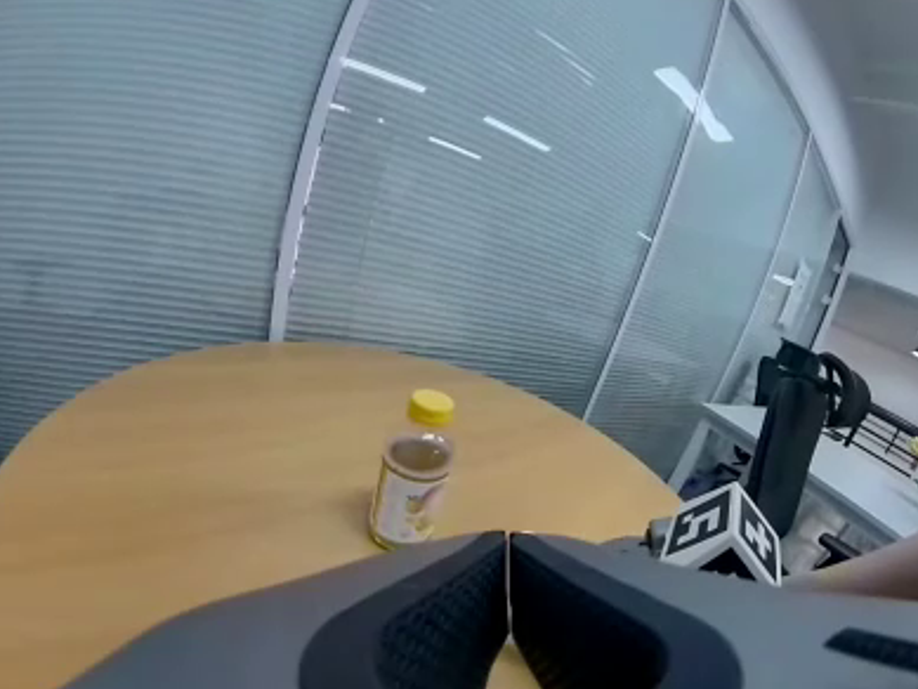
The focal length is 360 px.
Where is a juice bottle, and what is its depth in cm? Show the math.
Position in the image: (418, 456)
Edge pixels: (381, 461), (447, 477)
Apparent span = √((447 - 381)² + (477 - 461)²) = 68 px
Real span ≈ 6.3 cm
Depth = focal length × real span / apparent span = 360 × 6.3 / 68 = 33.4 cm
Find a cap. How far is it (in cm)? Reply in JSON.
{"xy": [433, 409], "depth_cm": 30.7}
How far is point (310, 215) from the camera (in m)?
0.687
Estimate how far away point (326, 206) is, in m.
0.696
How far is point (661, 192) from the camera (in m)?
1.138
